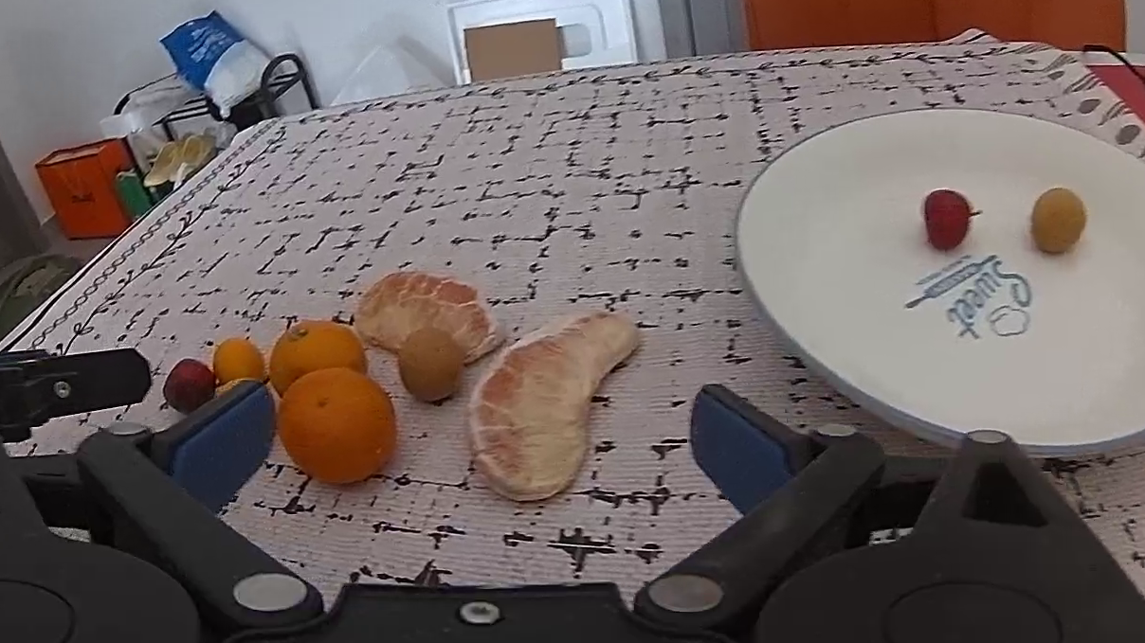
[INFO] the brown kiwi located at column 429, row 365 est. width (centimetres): 2.6
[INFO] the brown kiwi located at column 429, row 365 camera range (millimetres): 255
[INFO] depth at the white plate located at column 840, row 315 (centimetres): 23.1
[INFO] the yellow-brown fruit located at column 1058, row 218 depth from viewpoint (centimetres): 21.0
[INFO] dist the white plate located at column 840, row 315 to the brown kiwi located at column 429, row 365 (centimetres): 15.2
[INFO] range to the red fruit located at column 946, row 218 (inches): 9.3
